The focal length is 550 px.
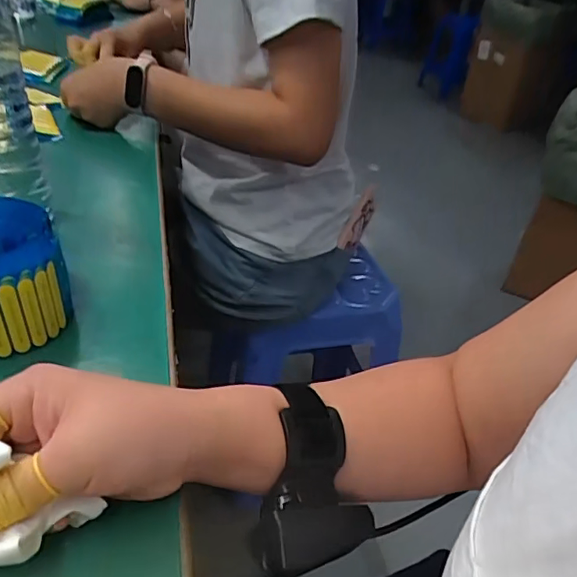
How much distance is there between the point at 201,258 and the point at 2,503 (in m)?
0.590

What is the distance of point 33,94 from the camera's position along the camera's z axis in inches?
29.04

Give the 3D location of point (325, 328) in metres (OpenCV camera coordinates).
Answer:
(0.059, 0.067, 0.869)

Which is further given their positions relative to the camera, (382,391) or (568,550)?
(382,391)

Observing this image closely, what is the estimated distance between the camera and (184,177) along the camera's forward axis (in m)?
0.813

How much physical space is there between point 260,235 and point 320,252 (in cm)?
9.5

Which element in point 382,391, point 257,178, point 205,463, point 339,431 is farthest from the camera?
point 257,178

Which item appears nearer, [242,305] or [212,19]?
[212,19]

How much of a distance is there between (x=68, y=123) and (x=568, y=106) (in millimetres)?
1416

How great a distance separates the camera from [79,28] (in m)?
1.108

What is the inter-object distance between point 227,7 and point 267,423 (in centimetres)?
51.8

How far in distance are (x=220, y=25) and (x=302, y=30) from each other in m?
0.124

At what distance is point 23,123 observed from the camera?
0.445 meters

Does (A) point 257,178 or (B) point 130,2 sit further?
(B) point 130,2

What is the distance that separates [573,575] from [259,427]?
0.504ft

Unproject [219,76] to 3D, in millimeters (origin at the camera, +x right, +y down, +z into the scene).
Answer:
(-95, -281, 793)

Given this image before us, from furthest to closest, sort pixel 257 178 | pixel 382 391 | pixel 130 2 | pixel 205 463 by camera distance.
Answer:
pixel 130 2
pixel 257 178
pixel 382 391
pixel 205 463

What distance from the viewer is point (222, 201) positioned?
77.2cm

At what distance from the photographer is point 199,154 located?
2.541 feet

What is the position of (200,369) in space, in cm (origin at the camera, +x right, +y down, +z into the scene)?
(-20.8, 19.5, 127.1)

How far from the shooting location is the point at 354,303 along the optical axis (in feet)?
2.941

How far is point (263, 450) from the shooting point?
0.890 feet

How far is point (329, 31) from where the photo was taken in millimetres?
619
